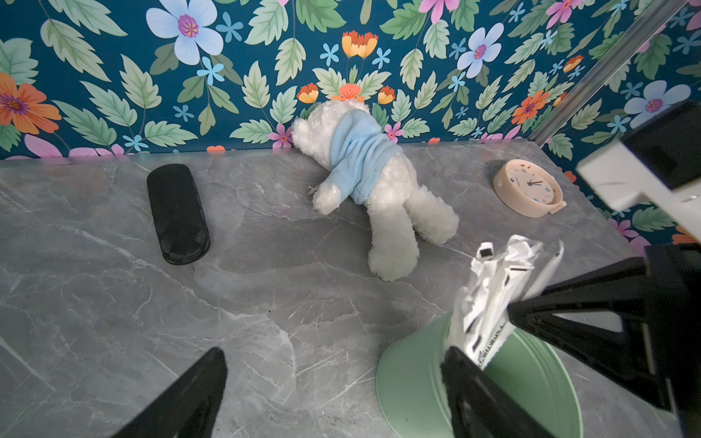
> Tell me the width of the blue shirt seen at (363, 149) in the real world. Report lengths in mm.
approximately 92 mm
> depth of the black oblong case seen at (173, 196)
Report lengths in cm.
approximately 35.3 cm
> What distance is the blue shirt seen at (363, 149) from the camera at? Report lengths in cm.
approximately 37.0 cm
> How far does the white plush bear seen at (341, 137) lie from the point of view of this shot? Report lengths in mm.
approximately 381 mm
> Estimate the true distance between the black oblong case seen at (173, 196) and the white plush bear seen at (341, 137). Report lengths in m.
approximately 0.259 m
